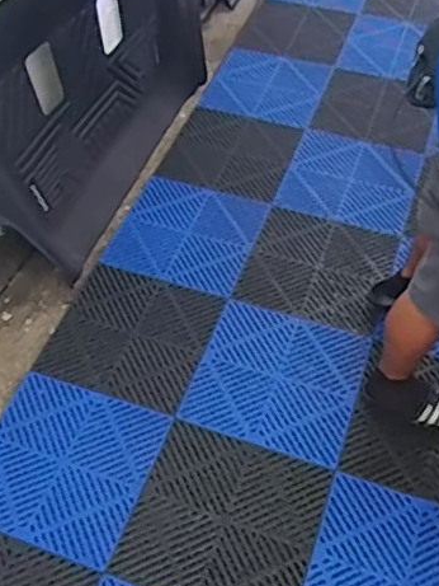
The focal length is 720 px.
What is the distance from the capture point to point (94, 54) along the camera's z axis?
7.095 feet

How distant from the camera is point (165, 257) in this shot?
2.117m

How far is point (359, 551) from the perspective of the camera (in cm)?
156.0

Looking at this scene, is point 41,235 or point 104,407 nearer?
point 104,407

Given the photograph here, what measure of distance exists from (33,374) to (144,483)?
0.417 m

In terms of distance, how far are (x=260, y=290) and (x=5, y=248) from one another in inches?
30.19

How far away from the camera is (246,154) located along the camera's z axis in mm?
2414

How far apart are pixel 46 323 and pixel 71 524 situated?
60.5cm

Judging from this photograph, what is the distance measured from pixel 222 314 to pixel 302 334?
0.730 ft

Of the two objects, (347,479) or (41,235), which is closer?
(347,479)

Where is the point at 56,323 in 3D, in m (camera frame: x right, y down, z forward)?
(-0.451, 0.085, 1.980)

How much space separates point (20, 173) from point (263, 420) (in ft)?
3.070

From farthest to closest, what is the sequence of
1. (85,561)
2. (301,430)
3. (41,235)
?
(41,235)
(301,430)
(85,561)

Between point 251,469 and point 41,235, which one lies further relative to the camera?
point 41,235

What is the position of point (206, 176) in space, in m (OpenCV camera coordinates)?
(-0.046, -0.385, 2.410)

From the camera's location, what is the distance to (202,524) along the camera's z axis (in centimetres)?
159.2

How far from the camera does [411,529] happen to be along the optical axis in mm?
1586

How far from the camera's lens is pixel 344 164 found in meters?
2.379

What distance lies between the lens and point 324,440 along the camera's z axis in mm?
1731

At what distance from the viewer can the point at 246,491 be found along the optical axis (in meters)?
1.642

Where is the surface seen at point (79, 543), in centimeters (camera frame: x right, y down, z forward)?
(-30.9, 55.0, 156.5)

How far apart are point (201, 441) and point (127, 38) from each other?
1.304 metres

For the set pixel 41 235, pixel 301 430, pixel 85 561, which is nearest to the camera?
pixel 85 561
